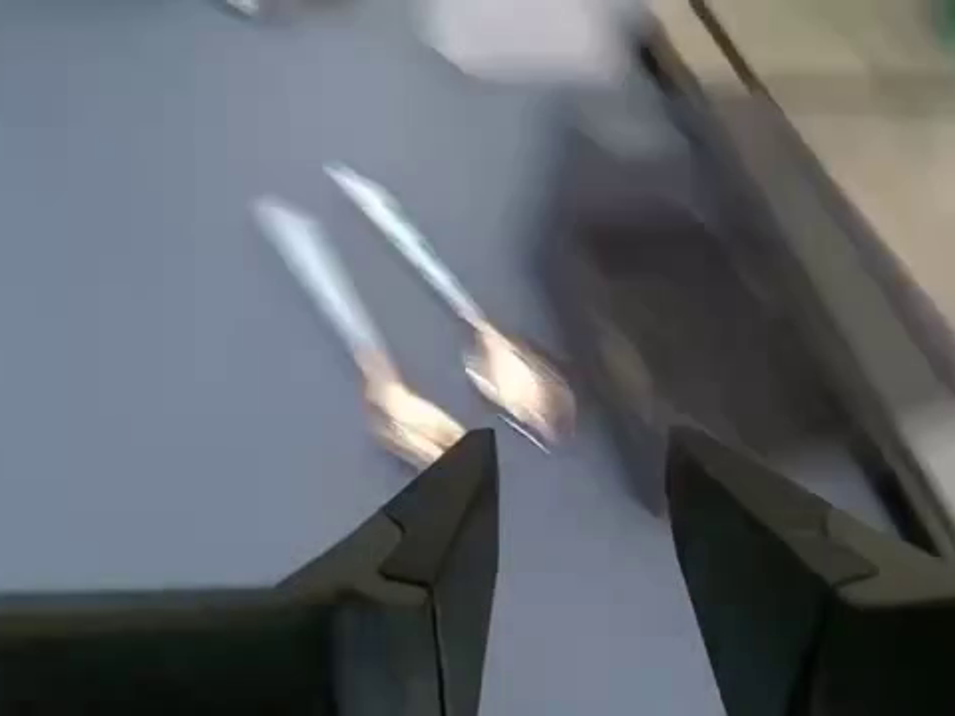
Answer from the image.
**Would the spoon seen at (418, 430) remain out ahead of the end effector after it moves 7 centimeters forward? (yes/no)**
Yes.

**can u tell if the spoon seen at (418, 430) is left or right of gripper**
left

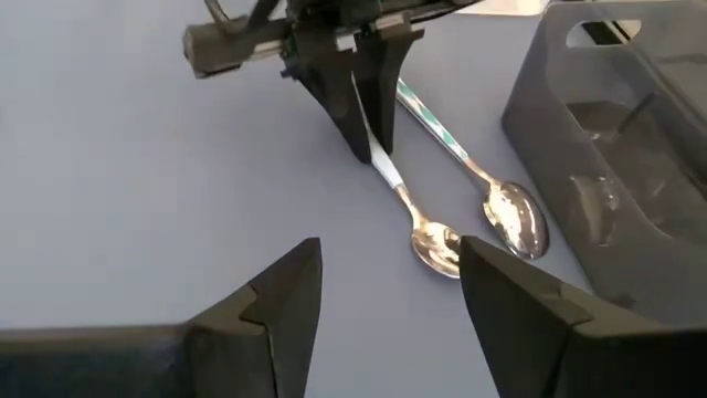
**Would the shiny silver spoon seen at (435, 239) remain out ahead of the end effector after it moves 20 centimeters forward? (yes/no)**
No.

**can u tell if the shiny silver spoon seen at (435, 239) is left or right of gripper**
right

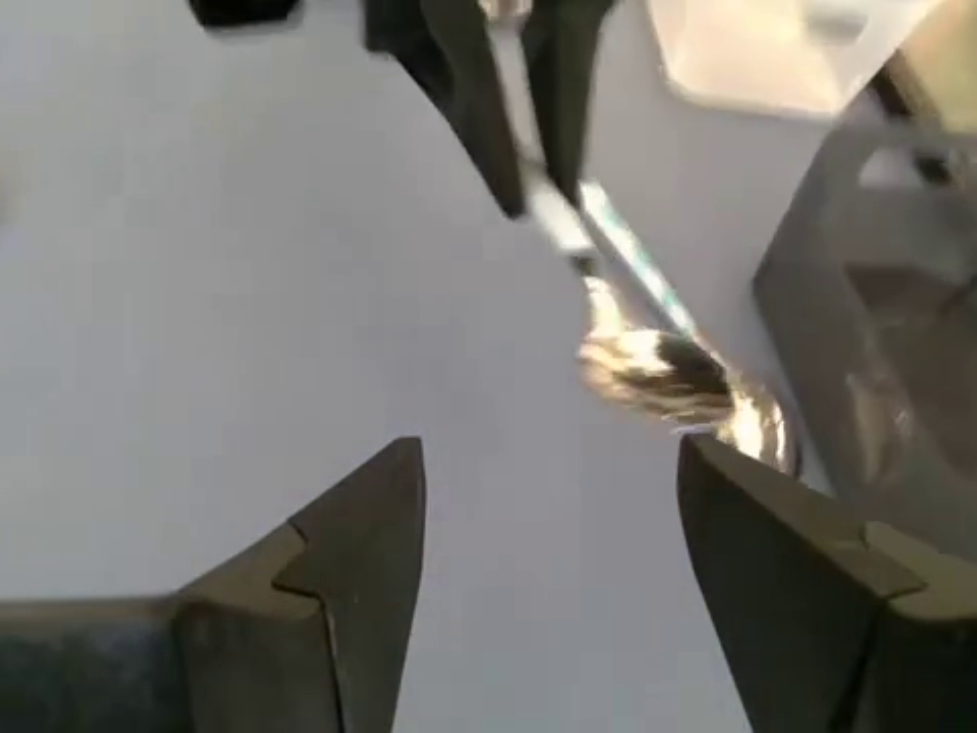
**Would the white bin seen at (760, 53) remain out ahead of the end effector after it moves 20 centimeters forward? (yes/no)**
Yes.

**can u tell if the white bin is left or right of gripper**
right

